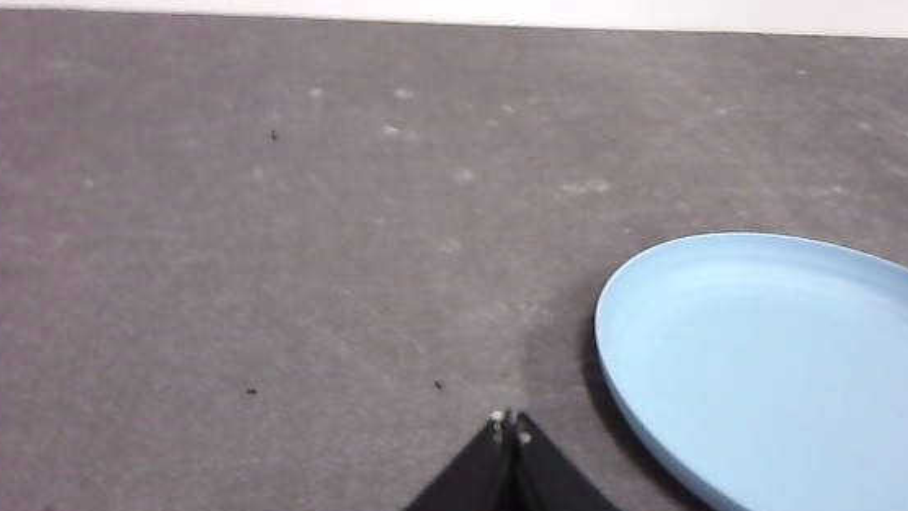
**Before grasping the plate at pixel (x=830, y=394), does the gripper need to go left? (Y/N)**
N.

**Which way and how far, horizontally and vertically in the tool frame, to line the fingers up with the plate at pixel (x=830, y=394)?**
0.136 m to the right and 0.082 m down.

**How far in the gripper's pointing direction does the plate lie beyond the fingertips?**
Approximately 0.167 m.

